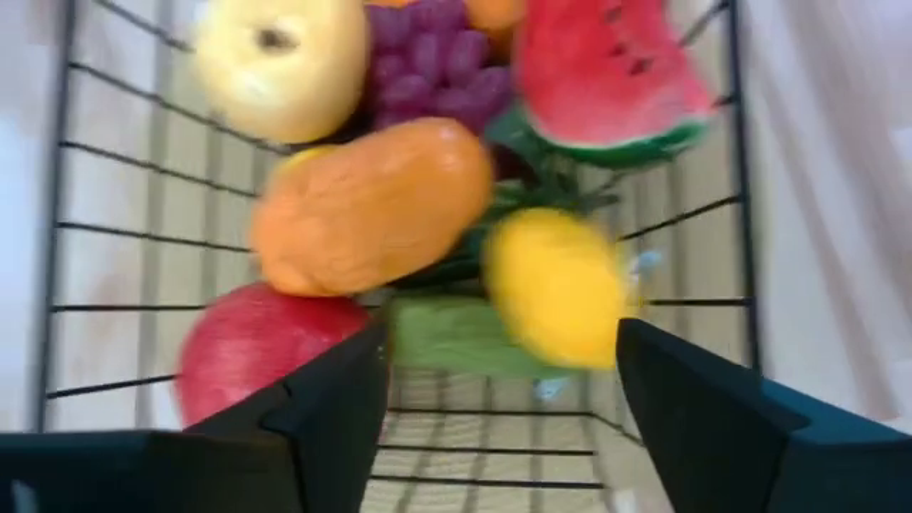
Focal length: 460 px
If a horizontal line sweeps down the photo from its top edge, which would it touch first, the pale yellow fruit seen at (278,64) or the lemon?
the pale yellow fruit
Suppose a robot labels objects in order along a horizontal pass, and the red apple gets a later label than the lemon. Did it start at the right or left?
right
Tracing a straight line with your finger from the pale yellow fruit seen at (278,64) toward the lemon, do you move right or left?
right
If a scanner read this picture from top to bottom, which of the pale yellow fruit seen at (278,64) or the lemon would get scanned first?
the pale yellow fruit
